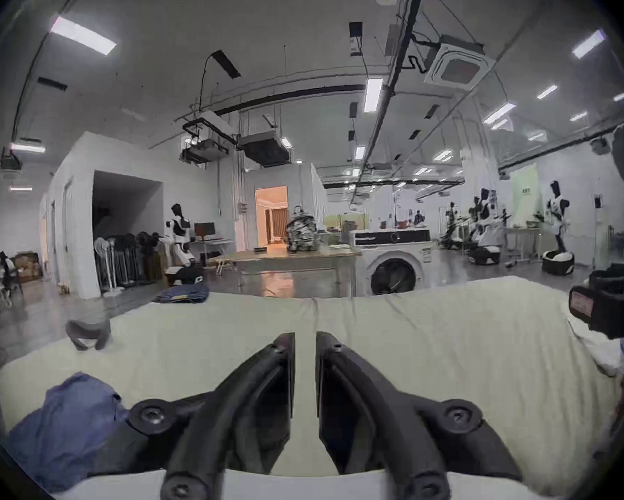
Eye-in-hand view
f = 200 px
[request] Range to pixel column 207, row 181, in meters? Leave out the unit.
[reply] 5.68
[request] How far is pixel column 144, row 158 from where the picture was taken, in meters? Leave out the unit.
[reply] 3.33
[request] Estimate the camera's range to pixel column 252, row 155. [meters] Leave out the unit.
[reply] 5.27
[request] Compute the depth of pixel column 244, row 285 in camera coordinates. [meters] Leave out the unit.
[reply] 1.65
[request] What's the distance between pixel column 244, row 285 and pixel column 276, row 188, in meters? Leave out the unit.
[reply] 5.41
